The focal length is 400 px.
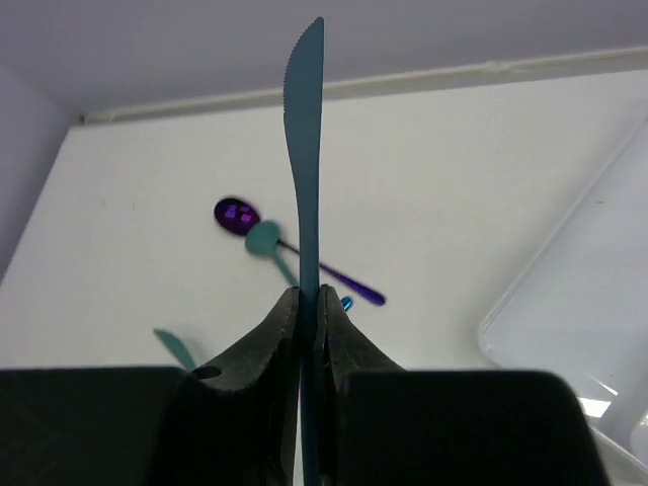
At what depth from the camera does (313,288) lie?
138 millimetres

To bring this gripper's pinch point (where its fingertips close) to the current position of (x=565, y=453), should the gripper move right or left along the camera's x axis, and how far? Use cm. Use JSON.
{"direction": "right", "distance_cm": 2.3}

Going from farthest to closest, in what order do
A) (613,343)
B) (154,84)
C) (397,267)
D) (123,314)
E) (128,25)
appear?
1. (154,84)
2. (128,25)
3. (123,314)
4. (397,267)
5. (613,343)

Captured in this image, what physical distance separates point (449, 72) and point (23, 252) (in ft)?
1.88

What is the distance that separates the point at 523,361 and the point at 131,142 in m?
0.53

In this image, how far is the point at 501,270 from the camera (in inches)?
13.14

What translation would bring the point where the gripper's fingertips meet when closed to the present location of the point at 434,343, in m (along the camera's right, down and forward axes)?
(0.094, 0.061, 0.178)

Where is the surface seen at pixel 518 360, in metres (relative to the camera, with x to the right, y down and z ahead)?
(0.146, 0.087, 0.302)

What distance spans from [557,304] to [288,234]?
24.7cm

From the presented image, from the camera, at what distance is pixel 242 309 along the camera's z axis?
0.39m

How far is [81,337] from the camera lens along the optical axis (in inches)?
17.10

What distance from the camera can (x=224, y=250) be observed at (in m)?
0.42

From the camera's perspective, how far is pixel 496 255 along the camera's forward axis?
0.34m

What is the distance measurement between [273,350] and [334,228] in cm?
31.2

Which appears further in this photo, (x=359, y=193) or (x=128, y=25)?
(x=128, y=25)

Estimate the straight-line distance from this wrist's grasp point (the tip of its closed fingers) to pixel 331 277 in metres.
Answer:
0.23

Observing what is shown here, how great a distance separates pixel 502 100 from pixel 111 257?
18.22 inches

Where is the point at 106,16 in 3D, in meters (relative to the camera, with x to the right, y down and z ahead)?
(-0.260, -0.272, 0.469)

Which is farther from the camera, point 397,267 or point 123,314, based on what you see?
point 123,314

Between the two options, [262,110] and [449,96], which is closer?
[449,96]

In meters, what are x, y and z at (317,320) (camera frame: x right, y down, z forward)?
(-0.002, 0.021, 0.111)

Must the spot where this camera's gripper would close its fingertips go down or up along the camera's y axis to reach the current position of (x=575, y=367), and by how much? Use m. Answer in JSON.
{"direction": "down", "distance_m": 0.069}

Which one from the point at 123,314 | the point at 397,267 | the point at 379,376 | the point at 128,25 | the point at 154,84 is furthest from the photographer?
the point at 154,84

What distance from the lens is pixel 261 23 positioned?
442 millimetres

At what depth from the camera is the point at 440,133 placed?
1.326 ft

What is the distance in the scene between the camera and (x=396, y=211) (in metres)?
0.38

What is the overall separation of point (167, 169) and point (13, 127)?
9.30 inches
